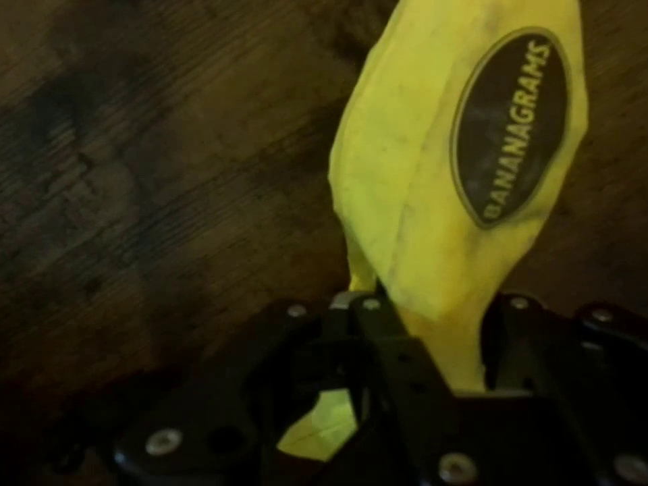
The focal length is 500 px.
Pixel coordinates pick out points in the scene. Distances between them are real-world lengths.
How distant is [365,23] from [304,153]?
5.9 centimetres

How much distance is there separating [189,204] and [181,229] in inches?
0.51

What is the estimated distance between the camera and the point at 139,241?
0.762 feet

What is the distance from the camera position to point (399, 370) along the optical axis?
0.305ft

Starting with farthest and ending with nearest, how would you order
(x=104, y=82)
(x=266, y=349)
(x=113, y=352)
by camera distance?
(x=113, y=352) → (x=104, y=82) → (x=266, y=349)

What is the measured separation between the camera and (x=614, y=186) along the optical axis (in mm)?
230

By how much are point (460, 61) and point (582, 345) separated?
0.238 feet

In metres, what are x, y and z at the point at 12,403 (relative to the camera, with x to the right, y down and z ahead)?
(-0.162, 0.083, 0.261)

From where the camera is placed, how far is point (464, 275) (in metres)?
0.135

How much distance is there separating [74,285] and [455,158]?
0.636ft

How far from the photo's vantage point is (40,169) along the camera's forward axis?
218mm

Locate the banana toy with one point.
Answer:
(401, 169)

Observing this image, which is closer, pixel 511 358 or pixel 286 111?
pixel 511 358

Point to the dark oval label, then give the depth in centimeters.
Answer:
(512, 128), 12.4 centimeters

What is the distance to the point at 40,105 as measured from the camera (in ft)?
0.685

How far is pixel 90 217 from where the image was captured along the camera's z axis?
0.745 feet

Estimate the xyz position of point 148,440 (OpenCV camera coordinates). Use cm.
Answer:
(-2.9, 3.2, 8.2)

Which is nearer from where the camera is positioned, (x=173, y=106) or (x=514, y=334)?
(x=514, y=334)

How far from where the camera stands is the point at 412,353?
99 mm
